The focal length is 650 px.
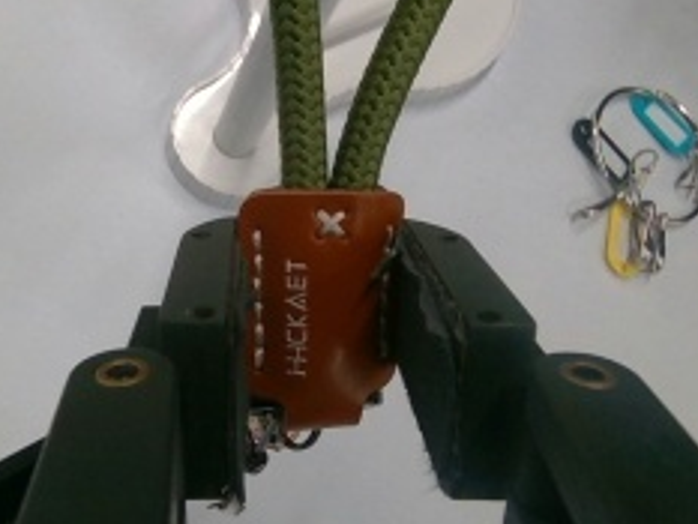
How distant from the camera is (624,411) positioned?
0.072 metres

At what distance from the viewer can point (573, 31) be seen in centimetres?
41.0

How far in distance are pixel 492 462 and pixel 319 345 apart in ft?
0.114

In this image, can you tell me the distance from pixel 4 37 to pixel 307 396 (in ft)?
0.828

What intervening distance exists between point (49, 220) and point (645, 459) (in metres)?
0.254

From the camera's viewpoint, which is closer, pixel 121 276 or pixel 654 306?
pixel 121 276

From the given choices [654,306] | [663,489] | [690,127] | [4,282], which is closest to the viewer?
[663,489]

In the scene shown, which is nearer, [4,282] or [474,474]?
[474,474]

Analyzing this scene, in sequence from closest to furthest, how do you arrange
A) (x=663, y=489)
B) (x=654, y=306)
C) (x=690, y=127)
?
(x=663, y=489), (x=654, y=306), (x=690, y=127)

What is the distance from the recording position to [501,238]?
348 mm

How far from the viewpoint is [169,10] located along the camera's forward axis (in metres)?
0.308

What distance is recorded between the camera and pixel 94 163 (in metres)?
0.276

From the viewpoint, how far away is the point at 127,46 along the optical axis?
296mm

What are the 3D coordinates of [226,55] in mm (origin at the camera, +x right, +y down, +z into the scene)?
(-60, -100, 314)

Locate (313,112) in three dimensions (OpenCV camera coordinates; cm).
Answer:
(-0.6, -2.3, 9.9)

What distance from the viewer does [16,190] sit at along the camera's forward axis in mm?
260

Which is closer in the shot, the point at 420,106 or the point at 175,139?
the point at 175,139

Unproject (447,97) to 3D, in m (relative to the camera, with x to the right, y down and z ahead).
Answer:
(0.052, -0.088, 0.360)

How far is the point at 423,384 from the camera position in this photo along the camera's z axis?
3.64 inches

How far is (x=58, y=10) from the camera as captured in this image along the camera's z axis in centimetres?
28.7

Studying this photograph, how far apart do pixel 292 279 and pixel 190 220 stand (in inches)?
7.66

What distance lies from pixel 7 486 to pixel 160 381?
2.0 centimetres

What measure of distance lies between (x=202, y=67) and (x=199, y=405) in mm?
262
